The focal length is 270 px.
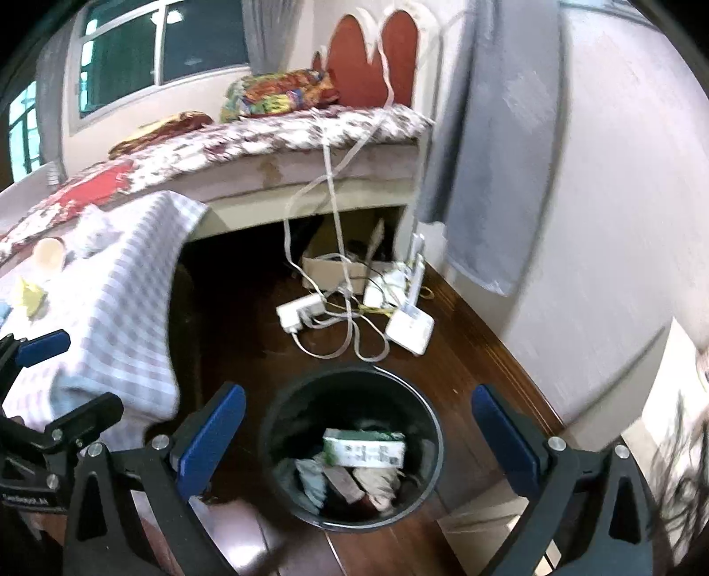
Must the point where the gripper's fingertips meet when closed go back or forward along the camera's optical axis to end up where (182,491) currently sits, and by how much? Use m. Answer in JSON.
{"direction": "back", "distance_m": 0.077}

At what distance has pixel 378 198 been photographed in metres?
0.771

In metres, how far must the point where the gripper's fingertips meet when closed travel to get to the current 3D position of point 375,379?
0.279

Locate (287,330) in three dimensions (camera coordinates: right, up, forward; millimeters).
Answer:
(-190, -67, 721)

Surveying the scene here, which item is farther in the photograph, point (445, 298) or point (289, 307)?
point (445, 298)

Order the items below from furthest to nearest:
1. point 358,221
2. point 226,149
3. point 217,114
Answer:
point 217,114, point 358,221, point 226,149

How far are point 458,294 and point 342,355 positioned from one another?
39.5 centimetres

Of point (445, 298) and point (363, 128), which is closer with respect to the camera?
point (363, 128)

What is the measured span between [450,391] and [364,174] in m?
0.618

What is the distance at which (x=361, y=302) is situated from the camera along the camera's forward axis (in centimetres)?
83.3

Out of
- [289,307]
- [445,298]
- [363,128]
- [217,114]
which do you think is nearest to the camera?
[363,128]

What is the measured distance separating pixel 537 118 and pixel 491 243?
22.3 centimetres

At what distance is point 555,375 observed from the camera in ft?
1.631

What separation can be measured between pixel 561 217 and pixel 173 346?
89.0 cm

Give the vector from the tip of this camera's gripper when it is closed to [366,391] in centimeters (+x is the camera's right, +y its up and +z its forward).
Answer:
(1.4, -10.2, 29.6)

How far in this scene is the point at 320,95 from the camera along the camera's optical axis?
104.3 centimetres

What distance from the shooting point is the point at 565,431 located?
0.443m

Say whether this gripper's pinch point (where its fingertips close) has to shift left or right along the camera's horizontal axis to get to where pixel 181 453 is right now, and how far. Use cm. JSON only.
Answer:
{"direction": "left", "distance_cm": 5.3}

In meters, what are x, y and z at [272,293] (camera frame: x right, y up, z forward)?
(-0.279, 0.040, 0.860)

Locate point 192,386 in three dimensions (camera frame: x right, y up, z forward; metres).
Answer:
(-0.368, -0.179, 0.507)

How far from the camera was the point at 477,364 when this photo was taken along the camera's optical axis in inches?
26.97

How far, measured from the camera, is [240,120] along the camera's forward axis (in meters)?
1.025

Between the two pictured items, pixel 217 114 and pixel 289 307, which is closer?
pixel 289 307

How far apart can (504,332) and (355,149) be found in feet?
2.007

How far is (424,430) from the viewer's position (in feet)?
1.199

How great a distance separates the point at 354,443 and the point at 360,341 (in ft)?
1.200

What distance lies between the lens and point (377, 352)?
71.9 centimetres
